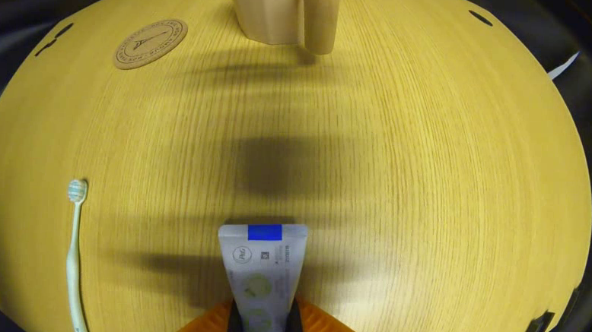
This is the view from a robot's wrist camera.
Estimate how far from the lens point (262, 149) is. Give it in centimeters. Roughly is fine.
15 centimeters
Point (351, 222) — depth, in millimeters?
140 millimeters
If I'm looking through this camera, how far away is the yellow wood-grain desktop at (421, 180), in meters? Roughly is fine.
0.15 meters
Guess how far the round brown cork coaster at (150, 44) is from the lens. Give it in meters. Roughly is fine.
0.20 meters
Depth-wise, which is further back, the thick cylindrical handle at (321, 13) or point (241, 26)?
point (241, 26)
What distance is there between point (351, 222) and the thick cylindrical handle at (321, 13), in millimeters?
145 millimeters
